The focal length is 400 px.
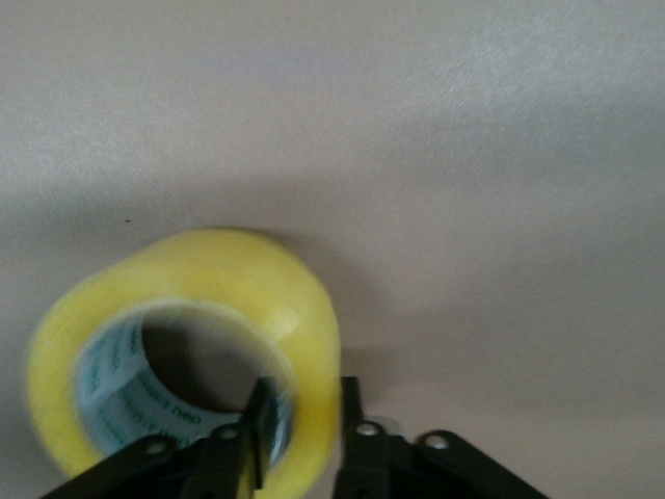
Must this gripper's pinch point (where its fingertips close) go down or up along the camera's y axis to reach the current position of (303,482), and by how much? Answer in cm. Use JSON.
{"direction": "down", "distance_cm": 2.1}

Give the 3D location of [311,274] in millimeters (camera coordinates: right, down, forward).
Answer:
(-10, 10, 174)

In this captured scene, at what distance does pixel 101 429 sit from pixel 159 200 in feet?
0.297

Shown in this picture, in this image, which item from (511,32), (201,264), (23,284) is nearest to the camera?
(201,264)

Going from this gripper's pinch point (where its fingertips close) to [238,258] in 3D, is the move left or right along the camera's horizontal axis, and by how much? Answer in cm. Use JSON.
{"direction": "left", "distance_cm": 2.1}

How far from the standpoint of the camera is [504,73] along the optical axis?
159 millimetres

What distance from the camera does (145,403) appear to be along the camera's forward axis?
0.168 meters

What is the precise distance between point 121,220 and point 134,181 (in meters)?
0.019

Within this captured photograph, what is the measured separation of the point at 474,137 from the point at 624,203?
7.2 centimetres

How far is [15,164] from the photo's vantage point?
169 millimetres

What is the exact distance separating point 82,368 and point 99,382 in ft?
0.054

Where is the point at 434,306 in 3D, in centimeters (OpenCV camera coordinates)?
(4.5, 2.5, 18.2)

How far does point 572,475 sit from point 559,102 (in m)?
0.183

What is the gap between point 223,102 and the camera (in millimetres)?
162

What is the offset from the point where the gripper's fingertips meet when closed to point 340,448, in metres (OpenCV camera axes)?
(0.013, 0.034, 0.027)

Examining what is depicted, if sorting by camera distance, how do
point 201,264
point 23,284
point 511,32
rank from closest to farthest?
point 201,264 < point 511,32 < point 23,284

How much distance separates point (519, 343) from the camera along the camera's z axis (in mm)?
187

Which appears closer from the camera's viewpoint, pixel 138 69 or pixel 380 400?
pixel 138 69

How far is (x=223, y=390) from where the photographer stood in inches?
7.65

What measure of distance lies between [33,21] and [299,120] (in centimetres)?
10.9

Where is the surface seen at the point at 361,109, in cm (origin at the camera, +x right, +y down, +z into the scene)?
(1.1, -5.7, 16.2)

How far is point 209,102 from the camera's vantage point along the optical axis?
0.162 metres

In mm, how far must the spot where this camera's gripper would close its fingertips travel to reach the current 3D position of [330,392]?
37

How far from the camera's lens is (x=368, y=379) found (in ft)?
0.628

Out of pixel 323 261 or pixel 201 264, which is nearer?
pixel 201 264

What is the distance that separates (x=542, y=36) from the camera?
0.155 m

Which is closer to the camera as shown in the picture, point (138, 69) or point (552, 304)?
point (138, 69)
